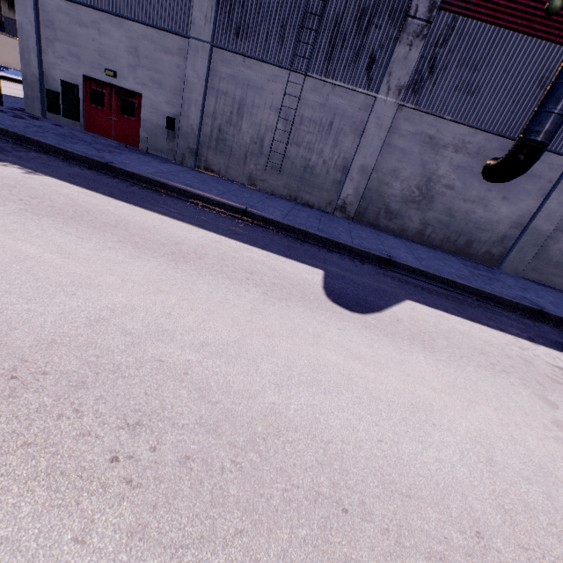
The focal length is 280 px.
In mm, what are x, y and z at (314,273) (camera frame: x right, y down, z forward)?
(811, -205, 6922)

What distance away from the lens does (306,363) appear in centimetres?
391

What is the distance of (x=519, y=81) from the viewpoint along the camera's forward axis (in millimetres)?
10414

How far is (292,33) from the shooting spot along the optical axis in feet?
36.2

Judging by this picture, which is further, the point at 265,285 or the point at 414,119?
the point at 414,119

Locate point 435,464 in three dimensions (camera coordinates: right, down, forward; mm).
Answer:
(1675, 1992, 3072)

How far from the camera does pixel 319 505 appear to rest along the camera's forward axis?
7.82ft

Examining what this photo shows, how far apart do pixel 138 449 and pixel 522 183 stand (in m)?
15.5

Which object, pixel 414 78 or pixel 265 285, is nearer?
pixel 265 285

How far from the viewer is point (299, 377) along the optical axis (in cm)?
363

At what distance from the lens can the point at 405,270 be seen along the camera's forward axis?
918 cm

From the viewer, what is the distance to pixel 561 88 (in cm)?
895

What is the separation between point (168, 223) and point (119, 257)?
236cm

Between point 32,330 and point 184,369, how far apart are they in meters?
1.70

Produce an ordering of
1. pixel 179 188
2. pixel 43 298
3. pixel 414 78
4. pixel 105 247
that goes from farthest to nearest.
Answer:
pixel 414 78 → pixel 179 188 → pixel 105 247 → pixel 43 298

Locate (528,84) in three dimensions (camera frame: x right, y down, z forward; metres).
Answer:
(9.13, -7.27, 10.41)

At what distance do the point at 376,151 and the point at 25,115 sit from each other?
16110 millimetres

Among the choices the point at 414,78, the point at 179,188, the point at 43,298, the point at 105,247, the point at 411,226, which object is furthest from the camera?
the point at 411,226

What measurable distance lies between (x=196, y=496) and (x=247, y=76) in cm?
1416

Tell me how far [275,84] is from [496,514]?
14.1 meters

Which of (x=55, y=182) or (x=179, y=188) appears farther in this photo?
(x=179, y=188)

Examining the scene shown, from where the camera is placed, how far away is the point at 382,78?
1110 cm

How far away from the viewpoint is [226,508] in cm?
217
